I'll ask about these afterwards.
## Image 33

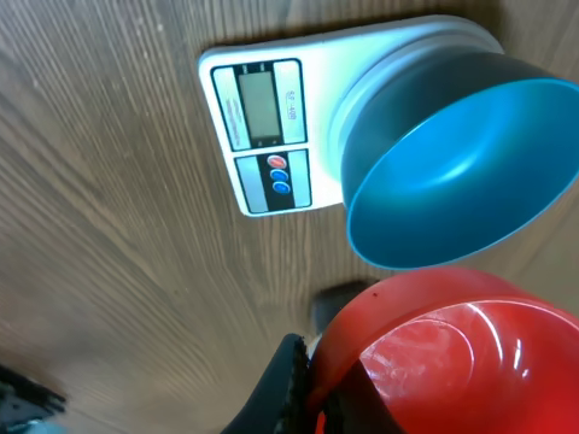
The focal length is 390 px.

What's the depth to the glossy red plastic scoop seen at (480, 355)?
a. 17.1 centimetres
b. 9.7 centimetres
b
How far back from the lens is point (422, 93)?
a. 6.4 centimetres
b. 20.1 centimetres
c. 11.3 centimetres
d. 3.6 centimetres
b
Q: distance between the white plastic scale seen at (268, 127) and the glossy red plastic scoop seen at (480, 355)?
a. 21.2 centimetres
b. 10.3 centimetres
a
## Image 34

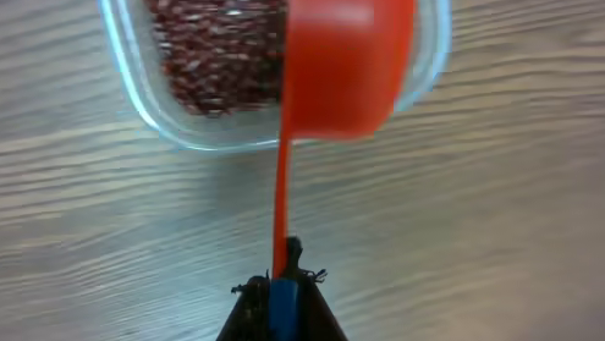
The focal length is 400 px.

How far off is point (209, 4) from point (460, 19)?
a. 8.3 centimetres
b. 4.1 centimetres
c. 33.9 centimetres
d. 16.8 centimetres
d
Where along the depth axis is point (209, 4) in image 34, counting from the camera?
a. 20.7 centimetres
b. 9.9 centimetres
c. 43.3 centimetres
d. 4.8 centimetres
a
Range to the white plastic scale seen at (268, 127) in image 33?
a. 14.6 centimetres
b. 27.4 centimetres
b
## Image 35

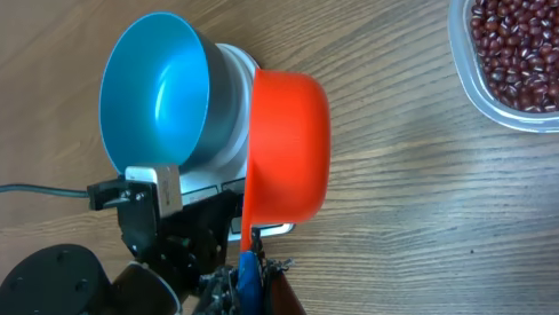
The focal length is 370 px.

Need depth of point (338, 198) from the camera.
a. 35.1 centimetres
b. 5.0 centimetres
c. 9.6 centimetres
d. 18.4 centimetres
a
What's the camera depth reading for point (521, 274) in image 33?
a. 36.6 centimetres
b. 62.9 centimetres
b
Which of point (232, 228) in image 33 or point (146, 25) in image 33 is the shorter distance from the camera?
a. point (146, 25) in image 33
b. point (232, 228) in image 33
a
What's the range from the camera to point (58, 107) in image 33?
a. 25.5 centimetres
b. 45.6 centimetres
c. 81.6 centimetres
a
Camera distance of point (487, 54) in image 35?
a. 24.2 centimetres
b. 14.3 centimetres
a
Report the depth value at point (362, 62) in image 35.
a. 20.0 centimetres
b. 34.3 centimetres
b
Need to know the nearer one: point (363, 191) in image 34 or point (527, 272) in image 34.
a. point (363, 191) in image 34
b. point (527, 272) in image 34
a
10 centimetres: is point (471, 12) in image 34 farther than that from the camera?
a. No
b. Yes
b
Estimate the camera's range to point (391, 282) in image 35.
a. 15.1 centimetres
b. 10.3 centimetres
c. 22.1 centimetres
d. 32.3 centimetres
d
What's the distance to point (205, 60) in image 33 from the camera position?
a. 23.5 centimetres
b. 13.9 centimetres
a
